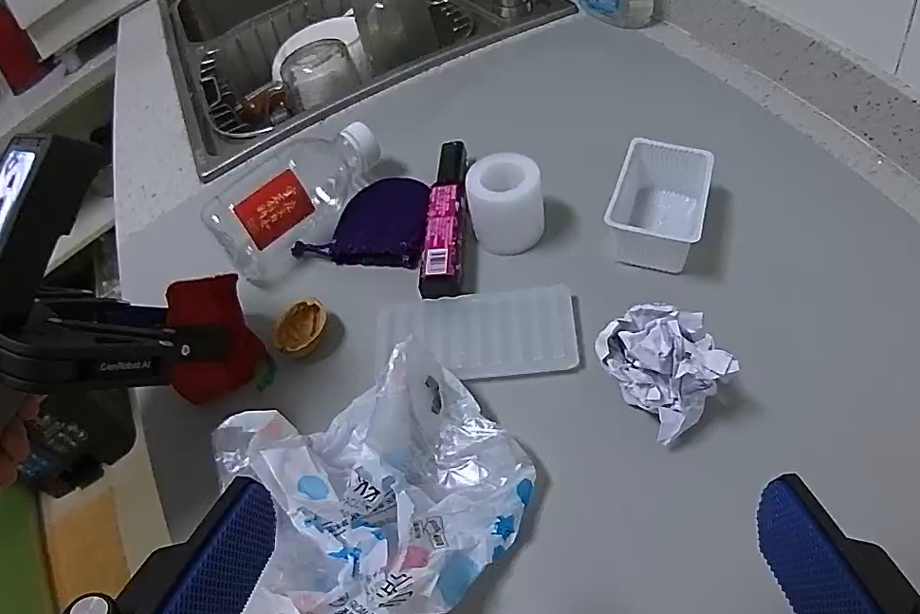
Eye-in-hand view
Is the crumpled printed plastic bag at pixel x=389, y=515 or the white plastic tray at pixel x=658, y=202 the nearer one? crumpled printed plastic bag
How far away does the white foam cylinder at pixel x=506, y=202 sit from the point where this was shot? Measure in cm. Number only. 31.8
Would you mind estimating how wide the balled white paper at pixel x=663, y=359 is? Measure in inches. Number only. 2.0
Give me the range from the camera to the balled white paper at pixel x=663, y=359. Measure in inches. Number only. 9.9
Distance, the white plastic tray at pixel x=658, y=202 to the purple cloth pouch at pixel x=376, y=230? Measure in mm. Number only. 182
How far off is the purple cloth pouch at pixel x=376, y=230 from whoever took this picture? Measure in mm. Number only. 360
